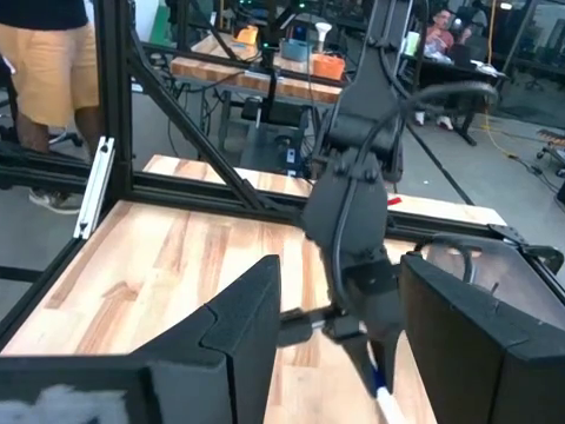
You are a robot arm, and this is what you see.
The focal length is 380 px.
Between the surface at (x=140, y=231) and the surface at (x=270, y=156), the one closer to the camera is the surface at (x=140, y=231).
From the surface at (x=270, y=156) to the surface at (x=140, y=231) it is 1.58m.
A string stretched from the surface at (x=51, y=303) to the surface at (x=185, y=39) would measure 1.50m.
Measured from the camera, the surface at (x=472, y=27) is 4.21m away.
